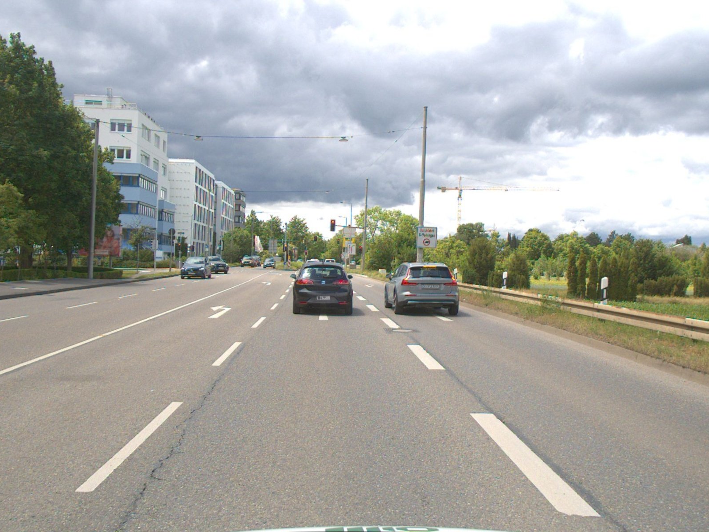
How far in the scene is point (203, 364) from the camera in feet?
34.4

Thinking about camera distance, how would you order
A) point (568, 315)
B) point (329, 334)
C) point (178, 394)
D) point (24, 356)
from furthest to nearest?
point (568, 315) > point (329, 334) > point (24, 356) > point (178, 394)

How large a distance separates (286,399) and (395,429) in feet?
6.03

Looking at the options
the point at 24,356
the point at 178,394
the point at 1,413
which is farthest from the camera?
the point at 24,356

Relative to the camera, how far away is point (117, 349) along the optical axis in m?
11.9

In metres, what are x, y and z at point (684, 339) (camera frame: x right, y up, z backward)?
(5.23, -1.11, -11.41)

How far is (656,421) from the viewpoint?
7012 millimetres

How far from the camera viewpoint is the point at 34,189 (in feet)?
129

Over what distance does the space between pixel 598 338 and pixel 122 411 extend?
30.0ft

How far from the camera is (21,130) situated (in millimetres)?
36875

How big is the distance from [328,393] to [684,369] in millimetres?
5106

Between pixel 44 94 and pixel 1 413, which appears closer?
pixel 1 413

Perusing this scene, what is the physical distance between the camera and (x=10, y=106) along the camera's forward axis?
37538 millimetres

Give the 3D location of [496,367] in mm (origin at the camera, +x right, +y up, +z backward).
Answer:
(2066, -1412, -10485)

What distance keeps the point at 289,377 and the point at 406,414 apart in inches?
99.8

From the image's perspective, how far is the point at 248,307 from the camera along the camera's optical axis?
2287 centimetres

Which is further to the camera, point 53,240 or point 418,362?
point 53,240

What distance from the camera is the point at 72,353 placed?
11358 mm

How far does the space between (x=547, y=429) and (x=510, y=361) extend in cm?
456

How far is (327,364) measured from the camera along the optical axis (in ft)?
35.0

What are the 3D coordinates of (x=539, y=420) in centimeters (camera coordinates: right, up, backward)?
(181, -143, -703)

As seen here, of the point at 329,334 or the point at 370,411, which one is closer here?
the point at 370,411

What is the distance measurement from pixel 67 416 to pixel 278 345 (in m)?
6.26
